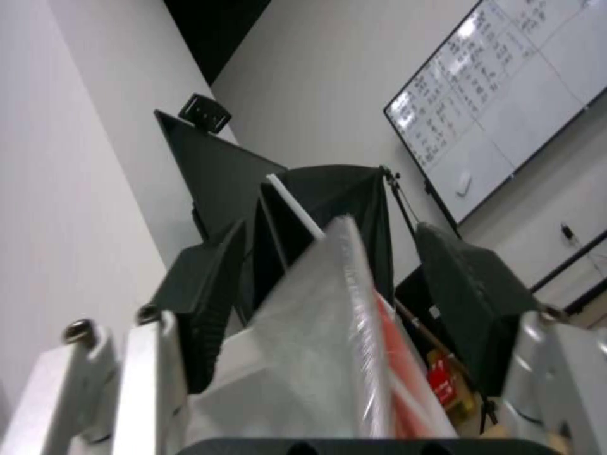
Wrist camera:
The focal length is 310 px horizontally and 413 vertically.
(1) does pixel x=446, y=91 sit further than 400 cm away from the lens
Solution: no
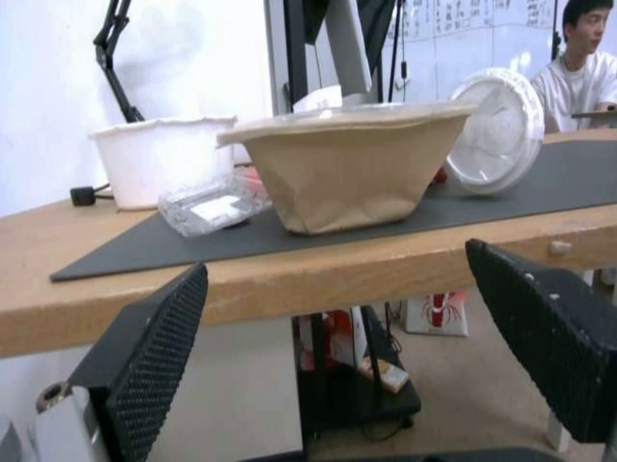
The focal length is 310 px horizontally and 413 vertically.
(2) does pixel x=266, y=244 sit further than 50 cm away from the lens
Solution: no
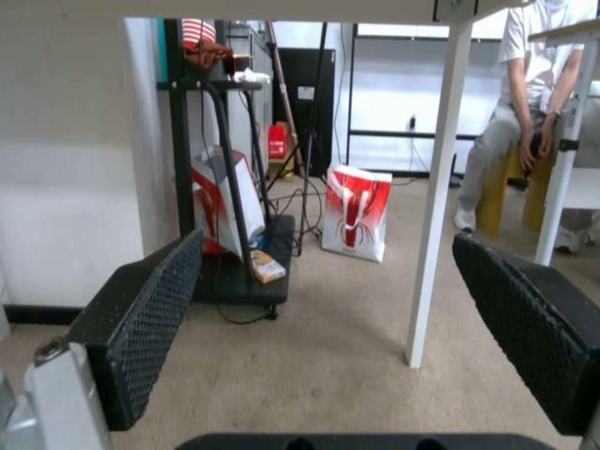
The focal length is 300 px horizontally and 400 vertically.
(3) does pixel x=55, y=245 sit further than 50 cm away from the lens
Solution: yes
